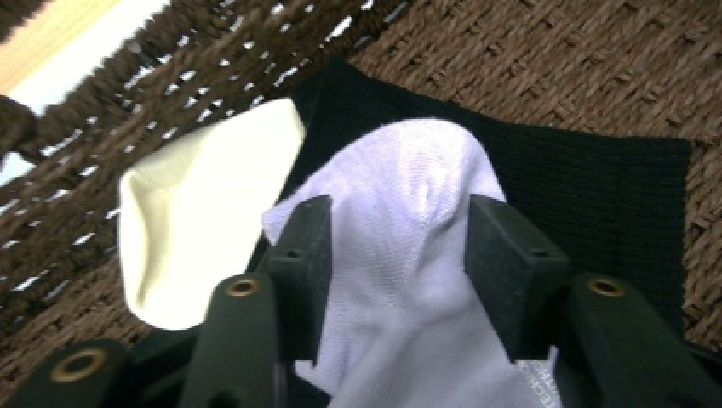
### Under 0.08 m from the camera, the surface at <65, 249>?
No

### how far away is the surface at <429, 67> from the camera in this shot
I need it in meters. Leave out the unit.
0.154

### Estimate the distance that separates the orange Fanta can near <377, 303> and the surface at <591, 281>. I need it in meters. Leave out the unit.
Orange Fanta can not found

